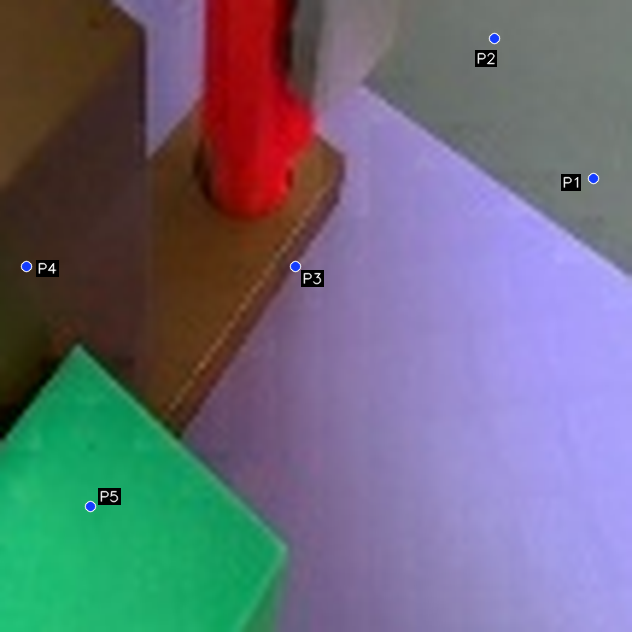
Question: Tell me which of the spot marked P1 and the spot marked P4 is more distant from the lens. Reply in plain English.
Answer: That's the spot marked P1.

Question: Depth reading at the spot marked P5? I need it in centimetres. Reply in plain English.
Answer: The spot marked P5 sits about 9.9 centimeters away.

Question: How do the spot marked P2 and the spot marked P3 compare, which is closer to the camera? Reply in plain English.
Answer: the spot marked P3

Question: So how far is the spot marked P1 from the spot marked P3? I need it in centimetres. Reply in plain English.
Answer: Just about 12.8 centimeters.

